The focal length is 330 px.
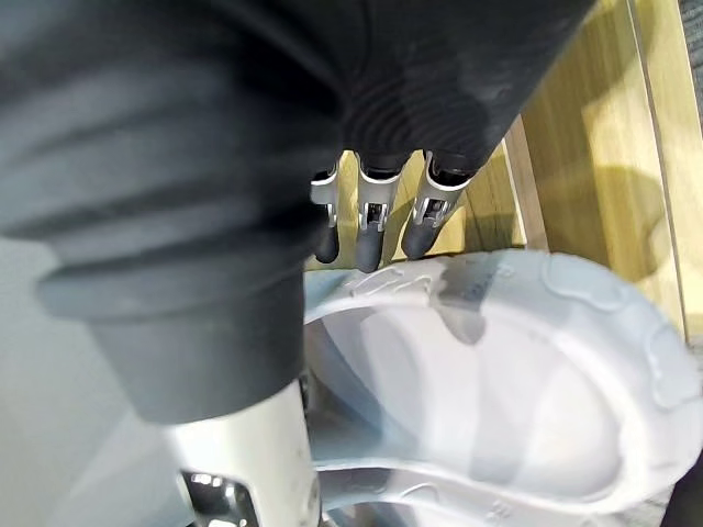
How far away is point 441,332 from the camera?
126 millimetres

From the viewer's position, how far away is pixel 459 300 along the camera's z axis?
110mm

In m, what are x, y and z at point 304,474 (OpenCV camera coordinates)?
(-0.007, 0.039, 0.065)

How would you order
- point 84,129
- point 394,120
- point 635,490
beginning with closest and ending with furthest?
1. point 84,129
2. point 394,120
3. point 635,490

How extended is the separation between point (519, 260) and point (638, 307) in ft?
0.11

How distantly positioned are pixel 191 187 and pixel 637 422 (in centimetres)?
11.7

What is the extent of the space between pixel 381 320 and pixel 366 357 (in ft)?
0.08

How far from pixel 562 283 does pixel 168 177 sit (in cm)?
11.0

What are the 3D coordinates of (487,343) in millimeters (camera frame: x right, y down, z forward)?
(50, 24, 115)

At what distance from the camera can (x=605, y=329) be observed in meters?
0.09

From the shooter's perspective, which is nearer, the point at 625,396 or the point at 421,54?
the point at 421,54

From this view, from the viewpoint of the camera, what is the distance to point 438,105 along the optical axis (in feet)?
0.20

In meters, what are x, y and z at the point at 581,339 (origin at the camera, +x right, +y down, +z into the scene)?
(0.065, 0.017, 0.089)

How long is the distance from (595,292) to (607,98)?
17.1 cm

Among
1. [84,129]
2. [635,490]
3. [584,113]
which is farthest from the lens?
[584,113]

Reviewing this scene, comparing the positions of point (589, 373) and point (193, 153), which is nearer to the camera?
point (193, 153)

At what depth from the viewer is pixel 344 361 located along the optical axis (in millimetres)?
165

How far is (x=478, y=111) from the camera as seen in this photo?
63 millimetres

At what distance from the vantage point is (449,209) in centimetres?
12.1

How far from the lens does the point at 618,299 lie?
9.3 centimetres

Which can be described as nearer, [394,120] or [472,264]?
[394,120]

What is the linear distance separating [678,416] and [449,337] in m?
0.06

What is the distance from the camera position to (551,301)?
0.10m
